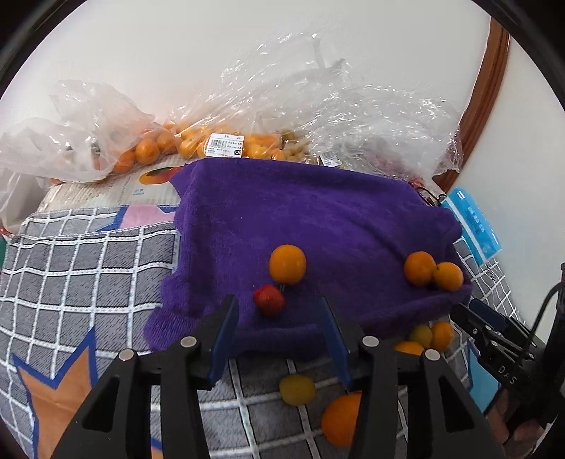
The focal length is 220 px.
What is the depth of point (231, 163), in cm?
24.0
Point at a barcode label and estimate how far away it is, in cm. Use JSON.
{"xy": [225, 146], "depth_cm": 27.9}
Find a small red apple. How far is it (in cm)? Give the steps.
Location: (268, 300)
Endpoints: (262, 286), (277, 314)
Size in the image = √((277 - 262)² + (314 - 286)²) = 32 px
Actual size ≈ 2.4 cm
Depth = focal length · actual size / size in the image = 220 · 2.4 / 32 = 16.5 cm
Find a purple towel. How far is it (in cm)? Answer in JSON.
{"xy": [300, 211], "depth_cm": 25.5}
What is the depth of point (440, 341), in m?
0.158
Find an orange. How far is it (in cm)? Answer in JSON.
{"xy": [287, 265], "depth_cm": 17.1}
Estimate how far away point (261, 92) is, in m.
0.262
